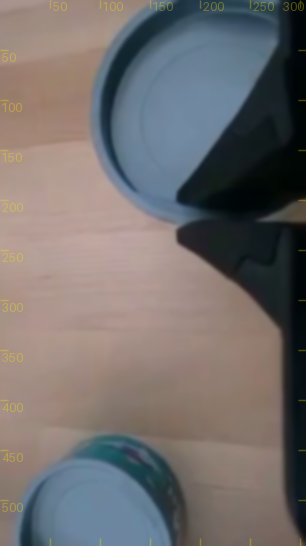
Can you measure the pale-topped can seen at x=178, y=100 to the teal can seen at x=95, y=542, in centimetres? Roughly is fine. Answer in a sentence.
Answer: The vector from the pale-topped can seen at x=178, y=100 to the teal can seen at x=95, y=542 has a length of 16 cm.
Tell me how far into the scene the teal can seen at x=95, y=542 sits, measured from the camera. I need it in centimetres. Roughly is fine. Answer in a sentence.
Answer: The range from the camera to the teal can seen at x=95, y=542 is 16 cm.
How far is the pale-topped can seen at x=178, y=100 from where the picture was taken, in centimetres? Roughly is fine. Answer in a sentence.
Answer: The distance between the lens and the pale-topped can seen at x=178, y=100 is 11 cm.
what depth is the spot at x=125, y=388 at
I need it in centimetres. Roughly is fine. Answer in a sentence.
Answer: The range from the camera to the spot at x=125, y=388 is 19 cm.
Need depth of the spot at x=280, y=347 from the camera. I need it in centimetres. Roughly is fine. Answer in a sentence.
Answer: The spot at x=280, y=347 has a depth from the camera of 18 cm.
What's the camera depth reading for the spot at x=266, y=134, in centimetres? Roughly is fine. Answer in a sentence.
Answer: The spot at x=266, y=134 is at a depth of 6 cm.
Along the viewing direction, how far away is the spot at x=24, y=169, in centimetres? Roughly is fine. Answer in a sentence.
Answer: In camera coordinates, the spot at x=24, y=169 has a depth of 21 cm.
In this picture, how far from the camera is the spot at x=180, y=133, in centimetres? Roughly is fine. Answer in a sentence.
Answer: Measured from the camera, the spot at x=180, y=133 is 11 cm away.
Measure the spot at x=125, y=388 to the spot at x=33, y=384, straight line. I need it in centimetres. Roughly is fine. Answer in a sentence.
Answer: A straight line from the spot at x=125, y=388 to the spot at x=33, y=384 would be 5 cm long.
